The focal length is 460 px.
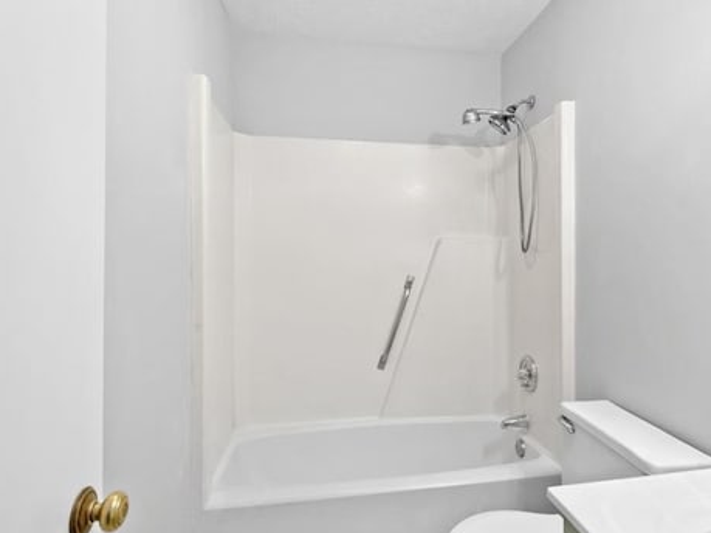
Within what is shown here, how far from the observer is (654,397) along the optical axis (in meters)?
1.34

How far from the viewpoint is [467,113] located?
2.22 meters

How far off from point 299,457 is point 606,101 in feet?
6.96

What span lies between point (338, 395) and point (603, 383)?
1.37 metres

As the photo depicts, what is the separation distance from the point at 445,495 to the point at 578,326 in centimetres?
86

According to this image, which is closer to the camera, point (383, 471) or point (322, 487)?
point (322, 487)

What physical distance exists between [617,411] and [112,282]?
153 centimetres

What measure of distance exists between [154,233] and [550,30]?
1.86 meters

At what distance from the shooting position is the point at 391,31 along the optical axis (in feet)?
7.87

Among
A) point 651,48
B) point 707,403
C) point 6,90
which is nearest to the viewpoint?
point 6,90

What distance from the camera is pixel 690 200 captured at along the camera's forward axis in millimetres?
1228

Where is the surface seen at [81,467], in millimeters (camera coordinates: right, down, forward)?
(-366, 272, 658)

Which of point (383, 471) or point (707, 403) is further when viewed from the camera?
point (383, 471)

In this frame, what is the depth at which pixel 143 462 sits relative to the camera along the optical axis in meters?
1.28

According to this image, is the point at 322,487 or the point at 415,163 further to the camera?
the point at 415,163

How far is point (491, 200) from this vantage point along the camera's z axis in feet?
8.54

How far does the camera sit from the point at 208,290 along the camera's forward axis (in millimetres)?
1864

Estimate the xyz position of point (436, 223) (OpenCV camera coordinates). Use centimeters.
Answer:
(46, -24, 257)

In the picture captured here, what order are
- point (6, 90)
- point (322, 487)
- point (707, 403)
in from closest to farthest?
point (6, 90), point (707, 403), point (322, 487)

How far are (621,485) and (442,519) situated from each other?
3.45ft

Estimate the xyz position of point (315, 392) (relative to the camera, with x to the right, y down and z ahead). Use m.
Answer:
(-0.21, 0.68, 2.49)

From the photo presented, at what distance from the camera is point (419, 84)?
2.59 metres

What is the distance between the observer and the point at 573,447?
4.79ft
